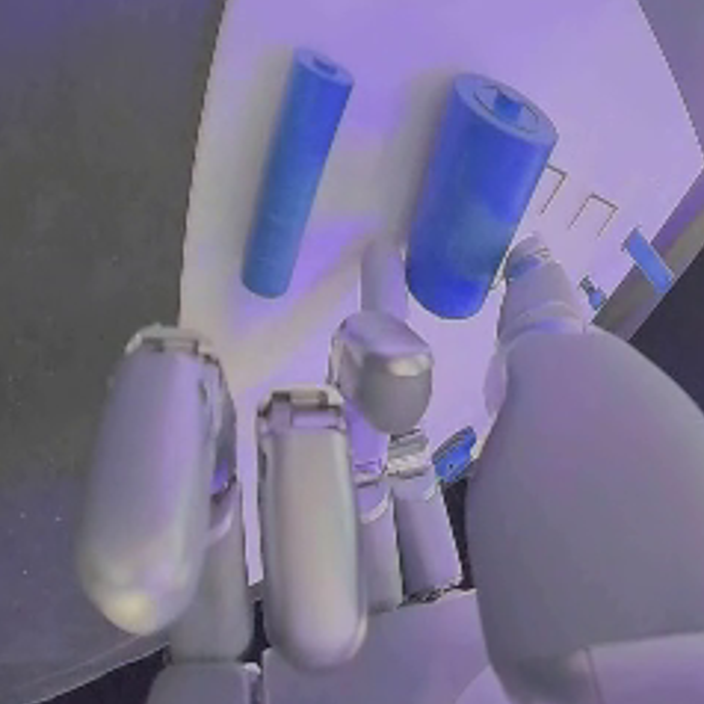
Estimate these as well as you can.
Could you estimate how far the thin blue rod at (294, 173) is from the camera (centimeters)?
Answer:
That's 8.9cm.
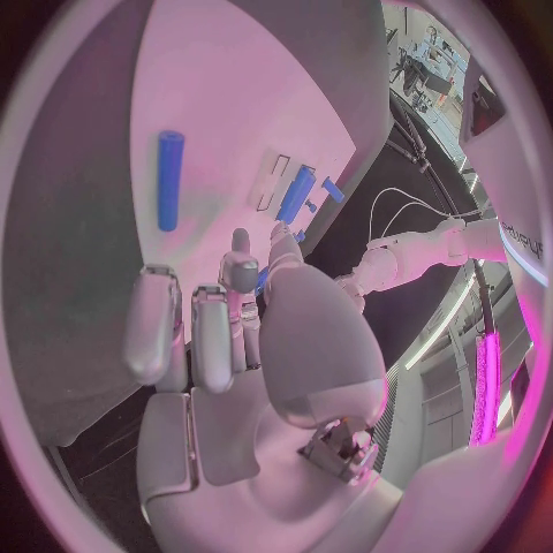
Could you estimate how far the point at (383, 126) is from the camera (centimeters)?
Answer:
That's 31.8cm.
